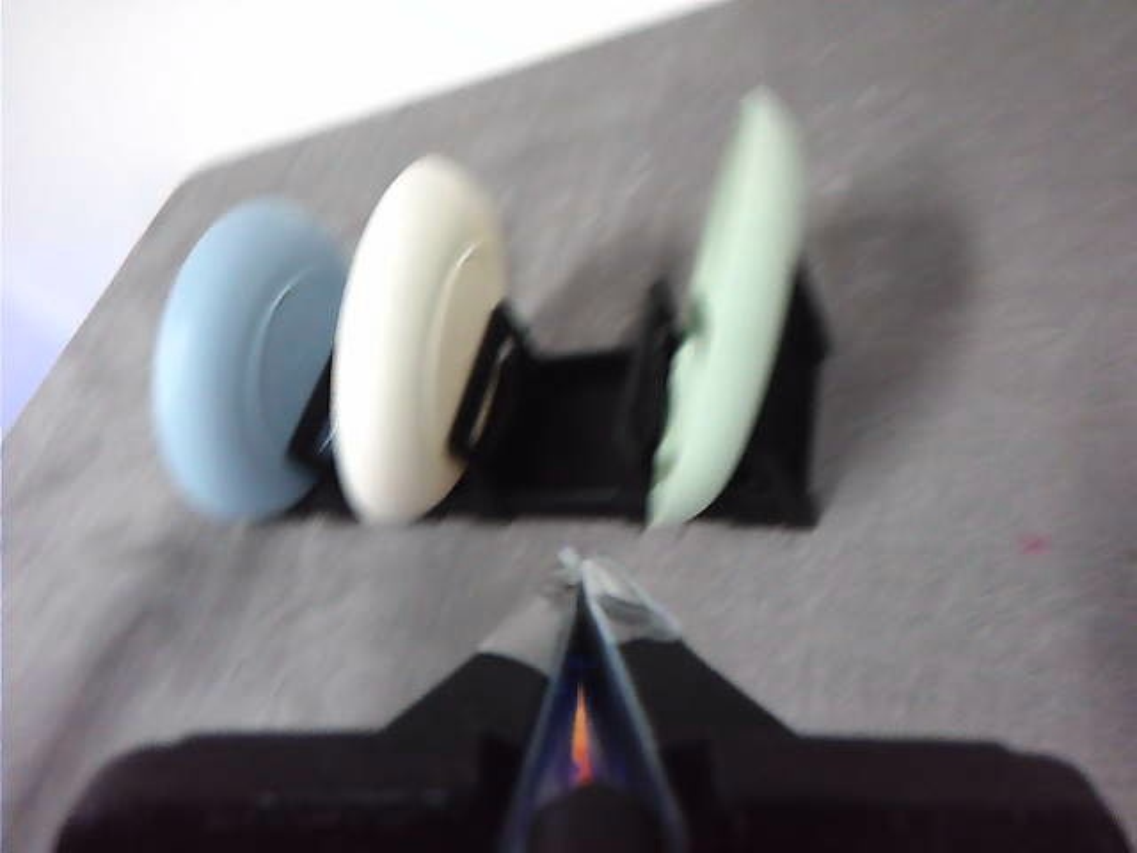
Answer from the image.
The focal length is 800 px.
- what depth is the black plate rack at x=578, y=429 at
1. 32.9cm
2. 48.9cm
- 2. 48.9cm
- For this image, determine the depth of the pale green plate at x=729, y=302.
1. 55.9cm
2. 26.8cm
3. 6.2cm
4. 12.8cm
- 2. 26.8cm
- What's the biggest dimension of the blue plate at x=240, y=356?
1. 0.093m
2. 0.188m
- 2. 0.188m
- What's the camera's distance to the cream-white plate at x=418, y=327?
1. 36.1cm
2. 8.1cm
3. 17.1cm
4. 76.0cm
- 1. 36.1cm
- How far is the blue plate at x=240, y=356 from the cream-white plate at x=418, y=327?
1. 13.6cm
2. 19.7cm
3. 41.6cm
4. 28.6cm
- 1. 13.6cm
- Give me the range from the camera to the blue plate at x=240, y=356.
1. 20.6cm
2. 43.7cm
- 2. 43.7cm
